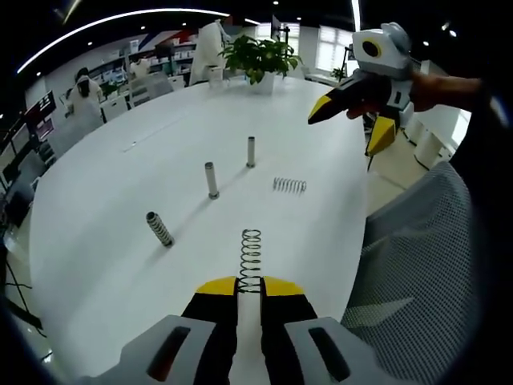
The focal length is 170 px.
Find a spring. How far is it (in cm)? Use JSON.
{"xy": [284, 184], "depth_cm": 27.7}
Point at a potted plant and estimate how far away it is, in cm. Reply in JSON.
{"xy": [262, 59], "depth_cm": 57.4}
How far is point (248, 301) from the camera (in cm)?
15.7
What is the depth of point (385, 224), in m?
0.20
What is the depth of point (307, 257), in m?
0.19
